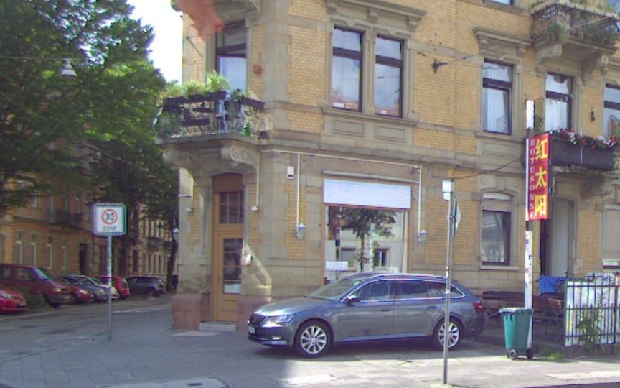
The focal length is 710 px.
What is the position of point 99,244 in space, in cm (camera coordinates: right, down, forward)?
(-1718, 420, 6252)

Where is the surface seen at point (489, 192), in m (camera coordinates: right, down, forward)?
(5.17, -0.09, 20.07)

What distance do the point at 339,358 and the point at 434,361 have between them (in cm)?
163

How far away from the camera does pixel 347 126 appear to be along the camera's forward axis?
1818 cm

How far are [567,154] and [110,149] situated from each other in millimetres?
36087

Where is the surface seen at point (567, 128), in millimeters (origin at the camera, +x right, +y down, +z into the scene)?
(7211, -1808, 19287)

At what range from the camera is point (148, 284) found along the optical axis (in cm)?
5390

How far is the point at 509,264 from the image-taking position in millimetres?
19791

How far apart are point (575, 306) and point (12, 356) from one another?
407 inches

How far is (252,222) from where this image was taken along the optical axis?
691 inches

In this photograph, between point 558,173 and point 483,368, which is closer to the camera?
point 483,368

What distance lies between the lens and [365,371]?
34.2 feet

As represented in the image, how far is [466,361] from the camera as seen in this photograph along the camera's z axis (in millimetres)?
11489

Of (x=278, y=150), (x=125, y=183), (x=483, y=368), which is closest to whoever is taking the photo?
(x=483, y=368)

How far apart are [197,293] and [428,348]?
282 inches

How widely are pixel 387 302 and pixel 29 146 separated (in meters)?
22.3

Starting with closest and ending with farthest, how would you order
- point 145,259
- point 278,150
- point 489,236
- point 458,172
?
point 278,150 < point 458,172 < point 489,236 < point 145,259

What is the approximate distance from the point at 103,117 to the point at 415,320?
25.0 meters

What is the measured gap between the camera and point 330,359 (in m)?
11.7

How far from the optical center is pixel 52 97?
95.8ft

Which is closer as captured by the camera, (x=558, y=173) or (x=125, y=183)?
(x=558, y=173)

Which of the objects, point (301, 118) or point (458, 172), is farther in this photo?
point (458, 172)

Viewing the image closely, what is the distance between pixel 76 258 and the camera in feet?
187
